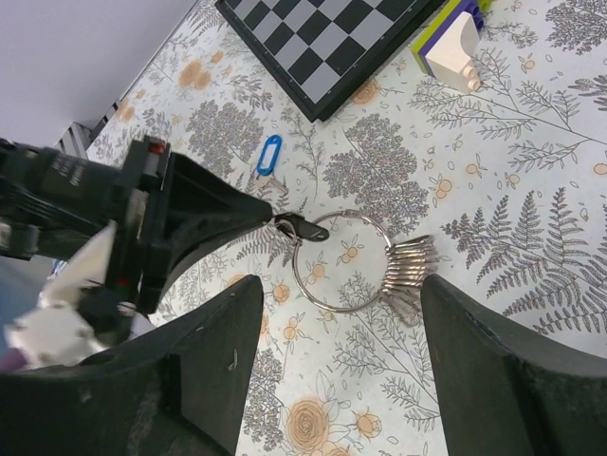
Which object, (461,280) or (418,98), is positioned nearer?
(461,280)

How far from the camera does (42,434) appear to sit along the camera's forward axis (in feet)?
0.16

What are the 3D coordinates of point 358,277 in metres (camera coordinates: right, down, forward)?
(0.047, 0.042, 0.343)

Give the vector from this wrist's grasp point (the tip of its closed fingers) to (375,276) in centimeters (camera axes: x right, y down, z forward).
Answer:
(4.6, 2.0, 18.6)

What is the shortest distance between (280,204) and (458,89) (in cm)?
20.0

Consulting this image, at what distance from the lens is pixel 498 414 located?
73 millimetres

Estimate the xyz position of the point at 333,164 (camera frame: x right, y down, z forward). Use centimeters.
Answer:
(3.0, -6.1, 39.9)

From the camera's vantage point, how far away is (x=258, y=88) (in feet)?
1.67

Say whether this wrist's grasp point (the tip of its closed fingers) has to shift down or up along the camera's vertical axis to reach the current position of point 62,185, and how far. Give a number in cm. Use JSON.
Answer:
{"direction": "up", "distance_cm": 4.1}

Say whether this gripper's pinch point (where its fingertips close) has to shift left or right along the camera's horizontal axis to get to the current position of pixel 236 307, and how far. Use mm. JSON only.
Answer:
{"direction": "left", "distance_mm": 32}

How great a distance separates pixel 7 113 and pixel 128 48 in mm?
229

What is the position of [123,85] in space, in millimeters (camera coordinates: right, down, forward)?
(-333, -266, 800)

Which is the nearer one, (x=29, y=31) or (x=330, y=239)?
(x=330, y=239)

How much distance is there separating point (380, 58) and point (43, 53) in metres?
0.61

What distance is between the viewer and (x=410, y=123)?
362 millimetres

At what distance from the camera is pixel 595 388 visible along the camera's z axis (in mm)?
44

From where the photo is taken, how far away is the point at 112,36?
74.4cm

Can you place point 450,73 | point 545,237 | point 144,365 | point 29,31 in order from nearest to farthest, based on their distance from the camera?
point 144,365 → point 545,237 → point 450,73 → point 29,31

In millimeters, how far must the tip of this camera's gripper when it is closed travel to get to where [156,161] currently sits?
156

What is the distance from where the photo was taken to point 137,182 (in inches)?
8.69

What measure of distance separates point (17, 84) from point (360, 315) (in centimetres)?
72.1

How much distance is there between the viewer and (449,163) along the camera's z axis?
326 mm

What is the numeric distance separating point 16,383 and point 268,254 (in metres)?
0.37

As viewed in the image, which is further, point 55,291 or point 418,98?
point 418,98

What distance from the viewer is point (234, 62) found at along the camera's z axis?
1.825ft

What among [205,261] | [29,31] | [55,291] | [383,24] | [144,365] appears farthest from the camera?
[29,31]

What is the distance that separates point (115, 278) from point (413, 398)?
21.1cm
